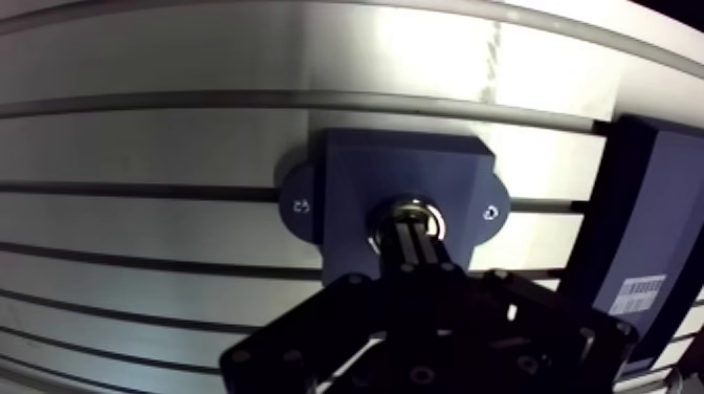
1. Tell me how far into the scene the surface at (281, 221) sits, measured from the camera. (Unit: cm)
Close to 21.1 cm.
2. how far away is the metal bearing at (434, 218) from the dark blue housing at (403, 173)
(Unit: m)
About 0.025 m.
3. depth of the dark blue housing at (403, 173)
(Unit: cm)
It's 17.2 cm away.
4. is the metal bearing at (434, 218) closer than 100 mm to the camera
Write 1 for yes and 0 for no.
0
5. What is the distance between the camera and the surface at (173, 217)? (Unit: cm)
Around 20.9 cm.
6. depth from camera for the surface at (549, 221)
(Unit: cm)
I'd say 21.3 cm.
